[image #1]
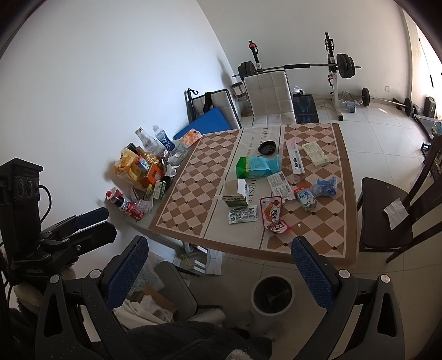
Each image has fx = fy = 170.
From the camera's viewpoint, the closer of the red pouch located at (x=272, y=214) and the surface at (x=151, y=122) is the red pouch located at (x=272, y=214).
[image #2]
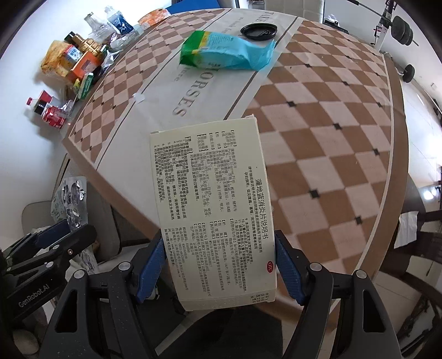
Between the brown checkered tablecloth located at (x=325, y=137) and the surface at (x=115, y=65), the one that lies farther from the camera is the surface at (x=115, y=65).
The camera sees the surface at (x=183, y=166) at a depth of 98 millimeters.
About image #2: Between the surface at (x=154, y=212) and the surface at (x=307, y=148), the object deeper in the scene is the surface at (x=154, y=212).
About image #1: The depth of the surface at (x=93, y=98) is 696 millimeters.
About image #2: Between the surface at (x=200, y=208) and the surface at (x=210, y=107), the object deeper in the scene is the surface at (x=210, y=107).
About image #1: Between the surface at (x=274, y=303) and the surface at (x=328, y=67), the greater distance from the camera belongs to the surface at (x=328, y=67).
